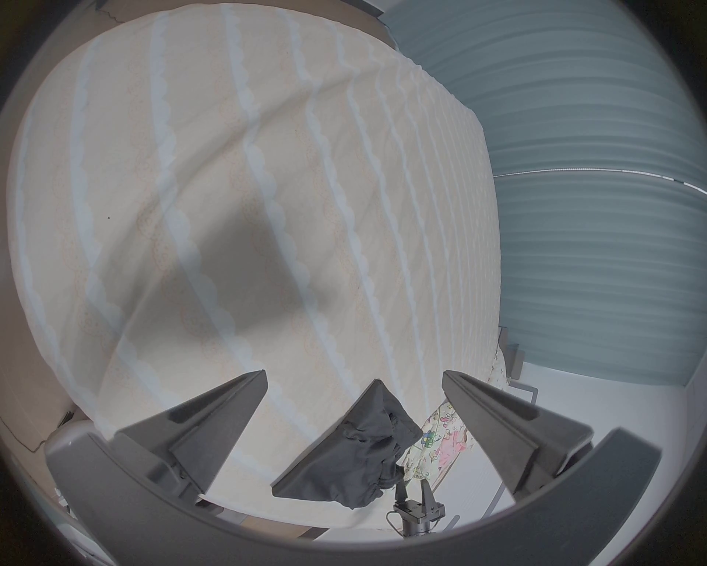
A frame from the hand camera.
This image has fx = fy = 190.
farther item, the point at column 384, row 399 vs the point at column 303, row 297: the point at column 384, row 399
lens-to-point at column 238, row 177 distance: 0.124 metres
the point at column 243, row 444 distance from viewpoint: 0.138 metres
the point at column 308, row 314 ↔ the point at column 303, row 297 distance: 0.018 metres
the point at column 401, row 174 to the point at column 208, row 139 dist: 0.247 metres
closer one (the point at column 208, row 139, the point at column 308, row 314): the point at column 208, row 139
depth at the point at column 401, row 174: 0.258 metres
